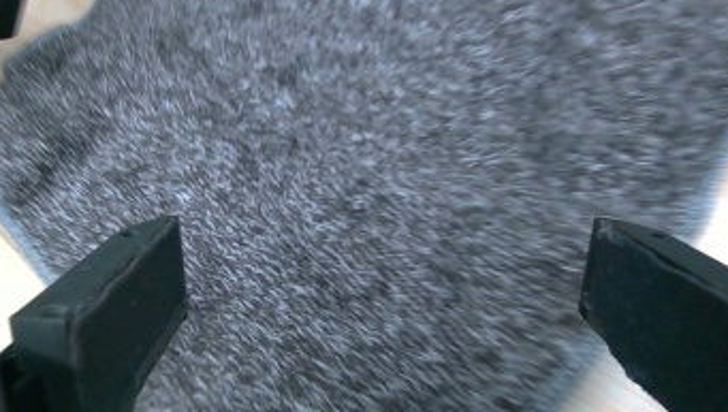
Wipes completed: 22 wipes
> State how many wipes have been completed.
22 wipes
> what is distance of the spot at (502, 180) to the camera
It's 15.9 cm away.
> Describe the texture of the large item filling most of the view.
It has a fuzzy, short-pile texture with flecks of lighter and darker tones.
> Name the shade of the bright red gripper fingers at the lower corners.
The gripper fingers at the lower corners aren't bright red; they are black or very dark grey.
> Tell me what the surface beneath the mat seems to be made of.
It looks like pale wood or a wood-like material, though only small parts of it show.
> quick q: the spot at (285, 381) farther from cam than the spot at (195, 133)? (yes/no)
no
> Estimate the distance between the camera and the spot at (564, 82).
I'd say 17.7 cm.
